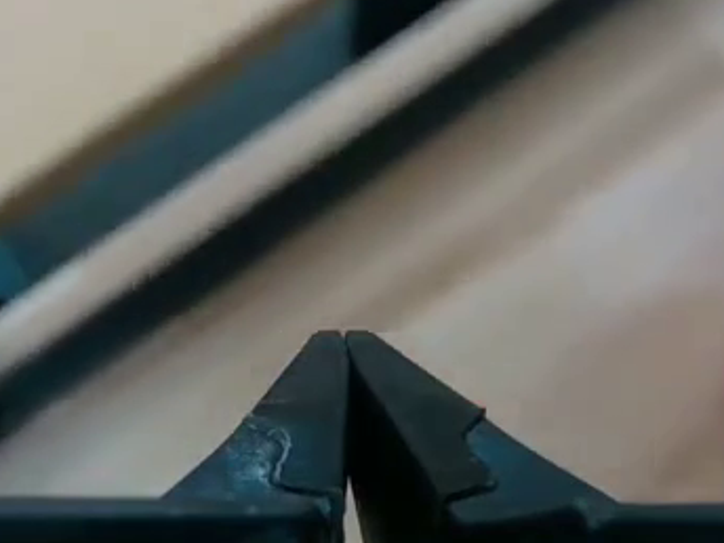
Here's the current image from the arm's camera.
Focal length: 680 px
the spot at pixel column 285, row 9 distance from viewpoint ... 28 centimetres
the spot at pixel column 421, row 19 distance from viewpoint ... 29 centimetres
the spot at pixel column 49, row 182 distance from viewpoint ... 27 centimetres
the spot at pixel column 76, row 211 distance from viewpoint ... 27 centimetres
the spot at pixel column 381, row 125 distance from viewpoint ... 28 centimetres
